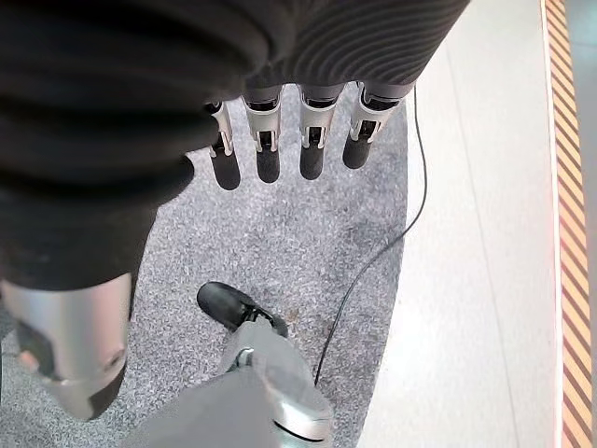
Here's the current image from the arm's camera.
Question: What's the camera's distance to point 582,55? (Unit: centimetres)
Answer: Around 96.0 centimetres.

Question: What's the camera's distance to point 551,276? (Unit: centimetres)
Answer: Around 72.7 centimetres.

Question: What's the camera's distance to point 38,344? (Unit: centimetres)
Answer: Around 5.6 centimetres.

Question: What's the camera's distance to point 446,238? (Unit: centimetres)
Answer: Around 72.2 centimetres.

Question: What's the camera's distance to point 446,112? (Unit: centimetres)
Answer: Around 83.2 centimetres.

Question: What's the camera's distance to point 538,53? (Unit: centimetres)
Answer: Around 93.8 centimetres.

